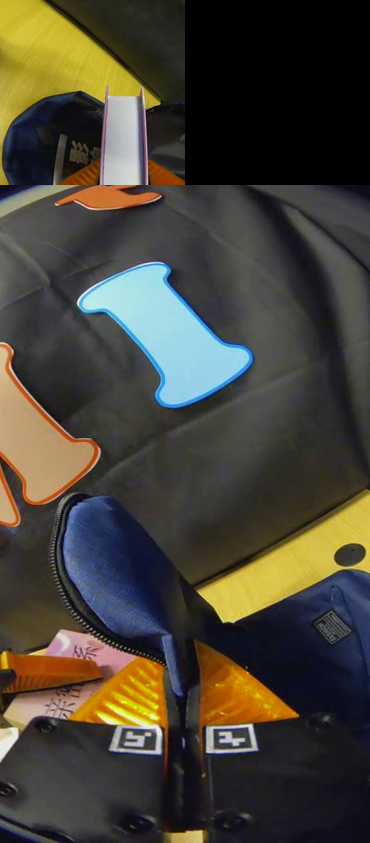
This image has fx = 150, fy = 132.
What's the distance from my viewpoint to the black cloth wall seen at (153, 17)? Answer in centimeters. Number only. 22.9
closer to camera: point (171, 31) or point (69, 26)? point (171, 31)
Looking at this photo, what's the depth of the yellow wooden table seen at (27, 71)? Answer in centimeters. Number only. 26.2
